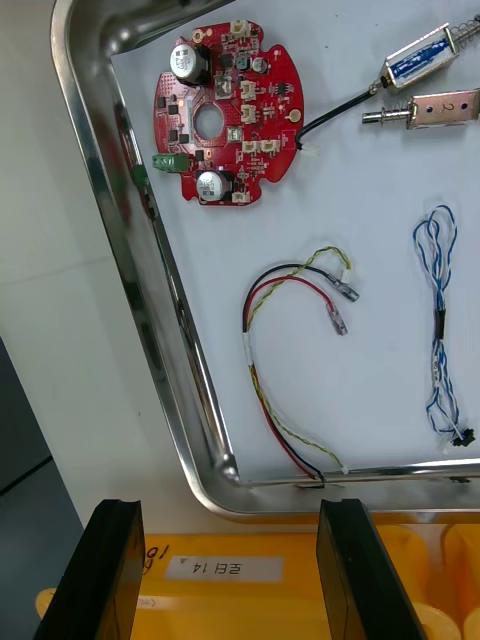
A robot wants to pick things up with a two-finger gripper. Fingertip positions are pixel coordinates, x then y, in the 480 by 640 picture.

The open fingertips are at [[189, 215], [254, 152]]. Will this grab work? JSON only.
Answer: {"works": true}

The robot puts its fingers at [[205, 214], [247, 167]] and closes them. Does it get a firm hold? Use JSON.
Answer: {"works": true}

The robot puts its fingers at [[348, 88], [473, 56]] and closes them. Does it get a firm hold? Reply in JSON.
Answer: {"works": true}

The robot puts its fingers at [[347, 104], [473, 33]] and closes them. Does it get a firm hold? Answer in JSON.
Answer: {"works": true}

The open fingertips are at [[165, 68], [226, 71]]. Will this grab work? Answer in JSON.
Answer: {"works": true}

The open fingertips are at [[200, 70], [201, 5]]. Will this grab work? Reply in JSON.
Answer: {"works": false, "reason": "finger_hits_object"}

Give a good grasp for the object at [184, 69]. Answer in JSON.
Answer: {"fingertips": [[166, 67], [226, 63]]}

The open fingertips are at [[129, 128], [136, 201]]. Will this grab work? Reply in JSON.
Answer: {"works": false, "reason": "misses"}

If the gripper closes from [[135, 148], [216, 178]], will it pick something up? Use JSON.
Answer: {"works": false, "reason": "blocked"}

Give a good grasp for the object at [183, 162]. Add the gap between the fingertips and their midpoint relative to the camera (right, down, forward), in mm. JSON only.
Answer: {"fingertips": [[172, 134], [177, 190]], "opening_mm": 32, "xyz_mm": [-34, -93, 234]}

